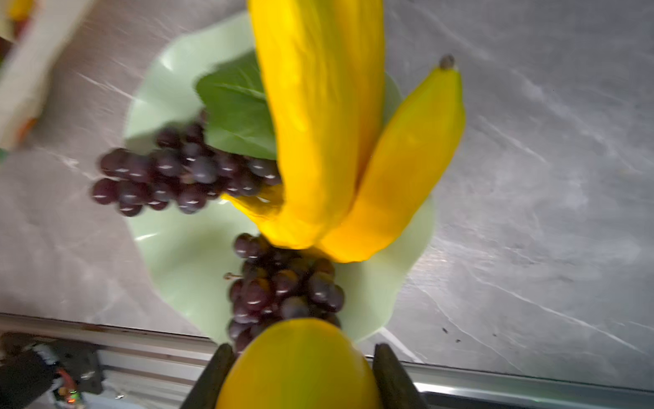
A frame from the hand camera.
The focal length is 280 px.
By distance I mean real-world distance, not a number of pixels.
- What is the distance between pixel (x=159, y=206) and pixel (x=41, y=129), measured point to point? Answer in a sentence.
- The real-world distance between pixel (x=159, y=206) and pixel (x=41, y=129) is approximately 242 mm.
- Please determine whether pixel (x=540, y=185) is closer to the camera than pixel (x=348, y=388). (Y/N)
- N
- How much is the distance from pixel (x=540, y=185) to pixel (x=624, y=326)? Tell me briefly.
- From pixel (x=540, y=185) to pixel (x=624, y=326) it is 112 mm.
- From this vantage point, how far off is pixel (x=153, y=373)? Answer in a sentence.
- From the viewpoint of this photo, pixel (x=153, y=373) is 352 mm away.
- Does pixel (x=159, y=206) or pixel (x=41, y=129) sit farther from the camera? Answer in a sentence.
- Ranking pixel (x=159, y=206) and pixel (x=41, y=129) by depth, the farther comes out as pixel (x=41, y=129).
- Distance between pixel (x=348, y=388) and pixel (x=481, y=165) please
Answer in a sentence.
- In the real scene, pixel (x=348, y=388) and pixel (x=481, y=165) are separated by 189 mm, point to point.
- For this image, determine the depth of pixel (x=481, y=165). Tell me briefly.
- In camera coordinates, pixel (x=481, y=165) has a depth of 209 mm.
